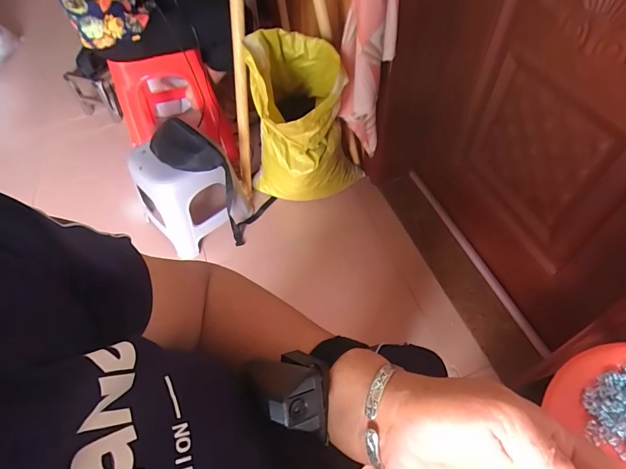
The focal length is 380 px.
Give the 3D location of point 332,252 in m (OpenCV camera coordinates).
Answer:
(0.069, 0.065, 1.359)

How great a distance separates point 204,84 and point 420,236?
0.916m

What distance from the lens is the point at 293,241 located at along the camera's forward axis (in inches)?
55.10

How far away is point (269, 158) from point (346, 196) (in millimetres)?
334

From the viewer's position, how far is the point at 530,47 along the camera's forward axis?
2.721 feet

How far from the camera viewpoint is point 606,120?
73.2 centimetres

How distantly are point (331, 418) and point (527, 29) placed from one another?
0.923 meters

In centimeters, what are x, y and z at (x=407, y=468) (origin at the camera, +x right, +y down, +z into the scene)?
(5.4, 13.2, 21.4)

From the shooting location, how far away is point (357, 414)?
0.759 feet

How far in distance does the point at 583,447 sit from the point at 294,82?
128.1 cm

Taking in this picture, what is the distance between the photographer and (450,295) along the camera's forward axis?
1.211 m

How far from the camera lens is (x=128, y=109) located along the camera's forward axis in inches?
53.71

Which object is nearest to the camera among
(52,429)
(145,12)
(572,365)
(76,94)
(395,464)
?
(52,429)

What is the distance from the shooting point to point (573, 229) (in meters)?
0.871

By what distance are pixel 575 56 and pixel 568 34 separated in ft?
0.148

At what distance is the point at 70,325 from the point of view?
17.9 cm

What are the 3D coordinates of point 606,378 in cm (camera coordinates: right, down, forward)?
(23.6, 11.6, 30.4)

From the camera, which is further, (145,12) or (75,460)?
(145,12)

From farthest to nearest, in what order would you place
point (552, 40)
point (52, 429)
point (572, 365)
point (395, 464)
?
point (552, 40), point (572, 365), point (395, 464), point (52, 429)

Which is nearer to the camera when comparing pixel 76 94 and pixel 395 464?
pixel 395 464

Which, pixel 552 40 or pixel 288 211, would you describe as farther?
pixel 288 211

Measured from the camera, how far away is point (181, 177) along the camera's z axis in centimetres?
113.6

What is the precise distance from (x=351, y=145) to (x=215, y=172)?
0.541 m
